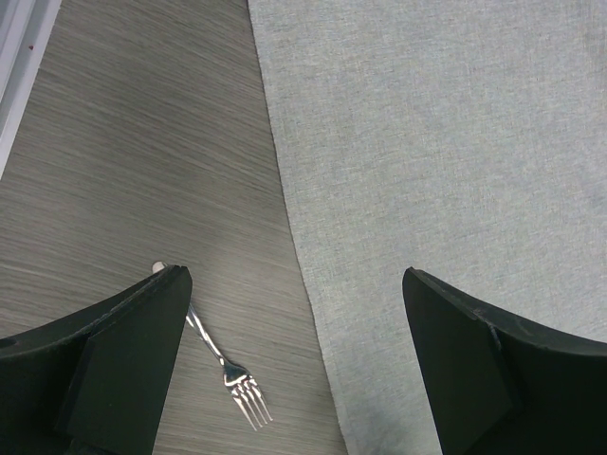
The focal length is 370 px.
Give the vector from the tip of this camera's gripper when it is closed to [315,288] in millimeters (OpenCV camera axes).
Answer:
(13, 34, 182)

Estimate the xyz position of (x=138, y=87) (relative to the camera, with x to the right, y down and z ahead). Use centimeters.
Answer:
(-12.6, -10.8, 28.0)

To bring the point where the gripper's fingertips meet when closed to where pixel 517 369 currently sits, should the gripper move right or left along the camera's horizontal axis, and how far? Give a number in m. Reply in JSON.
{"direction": "right", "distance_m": 0.046}

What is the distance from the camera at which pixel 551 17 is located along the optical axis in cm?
35.0

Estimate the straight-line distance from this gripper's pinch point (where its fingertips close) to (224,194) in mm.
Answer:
173

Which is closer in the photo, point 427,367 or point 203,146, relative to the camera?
point 427,367

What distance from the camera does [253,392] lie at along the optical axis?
1.082 ft

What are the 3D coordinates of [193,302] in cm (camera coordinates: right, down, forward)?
(-9.3, 6.1, 30.9)

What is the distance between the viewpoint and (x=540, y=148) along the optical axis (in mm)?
363

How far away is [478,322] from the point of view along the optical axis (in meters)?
0.088

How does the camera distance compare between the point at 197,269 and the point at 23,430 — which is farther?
the point at 197,269

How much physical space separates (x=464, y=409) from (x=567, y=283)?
0.381 m

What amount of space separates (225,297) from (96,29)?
22.5cm

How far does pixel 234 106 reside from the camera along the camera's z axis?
29.8 cm

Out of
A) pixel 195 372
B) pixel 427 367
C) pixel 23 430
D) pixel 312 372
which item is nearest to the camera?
pixel 23 430

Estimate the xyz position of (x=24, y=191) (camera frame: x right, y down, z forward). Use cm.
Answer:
(-20.6, -2.8, 27.1)

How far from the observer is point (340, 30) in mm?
309

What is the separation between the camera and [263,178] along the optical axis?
1.015 feet

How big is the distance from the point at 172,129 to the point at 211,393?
8.84 inches

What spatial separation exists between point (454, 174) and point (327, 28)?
172mm

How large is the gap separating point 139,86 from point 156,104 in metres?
0.017

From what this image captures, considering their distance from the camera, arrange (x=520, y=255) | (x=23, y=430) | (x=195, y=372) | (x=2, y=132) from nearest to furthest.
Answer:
1. (x=23, y=430)
2. (x=2, y=132)
3. (x=195, y=372)
4. (x=520, y=255)

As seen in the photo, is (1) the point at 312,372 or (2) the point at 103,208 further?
(1) the point at 312,372

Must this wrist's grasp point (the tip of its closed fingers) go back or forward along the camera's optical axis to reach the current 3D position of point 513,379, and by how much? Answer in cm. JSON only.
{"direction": "back", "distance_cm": 7.5}

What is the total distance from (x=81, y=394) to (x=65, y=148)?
0.256 metres

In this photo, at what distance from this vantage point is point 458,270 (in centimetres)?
36.1

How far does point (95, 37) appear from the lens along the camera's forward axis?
0.885 ft
